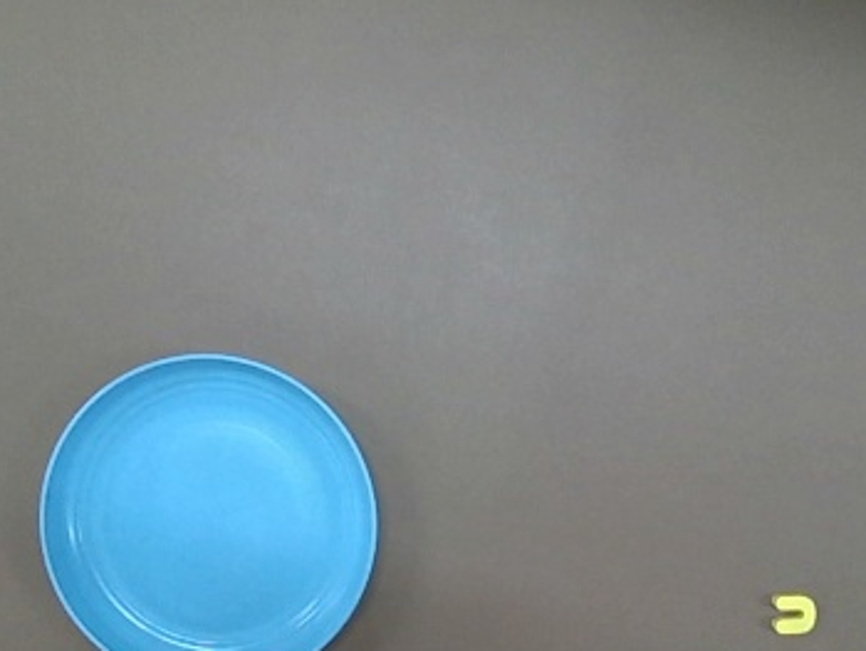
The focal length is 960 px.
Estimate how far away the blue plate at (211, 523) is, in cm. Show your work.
Physical size ≈ 19.9 cm
Edge pixels: (40, 522), (377, 522)
Apparent size = 377 - 40 = 337 px
Distance from the camera = focal length × physical size / apparent size = 960 × 19.9 / 337 = 56.7 cm
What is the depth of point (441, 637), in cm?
58.7
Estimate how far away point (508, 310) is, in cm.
57.0
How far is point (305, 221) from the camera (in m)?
0.569
